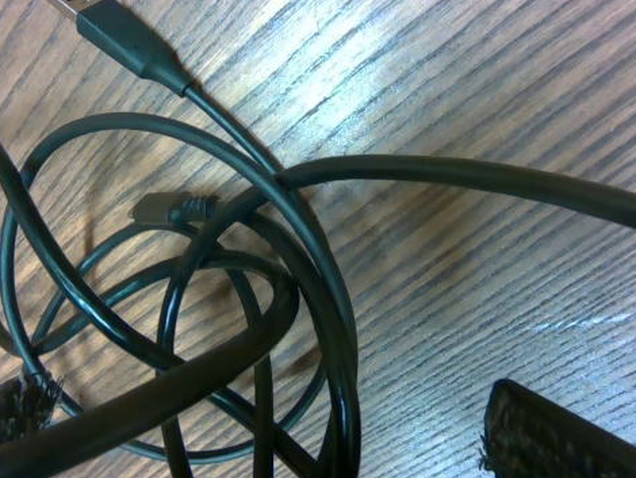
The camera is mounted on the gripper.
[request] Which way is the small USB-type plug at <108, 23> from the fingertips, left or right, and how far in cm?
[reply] My estimate is 5.2 cm to the left.
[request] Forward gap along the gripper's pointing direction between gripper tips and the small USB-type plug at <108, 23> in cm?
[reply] Approx. 7.8 cm.
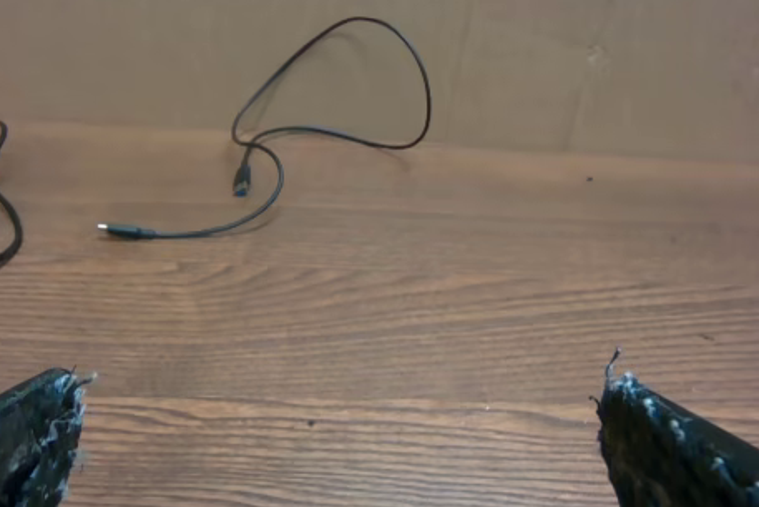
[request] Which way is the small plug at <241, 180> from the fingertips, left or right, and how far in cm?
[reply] My estimate is 10.0 cm to the left.
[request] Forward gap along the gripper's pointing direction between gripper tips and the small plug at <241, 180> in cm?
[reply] Approx. 39.4 cm.
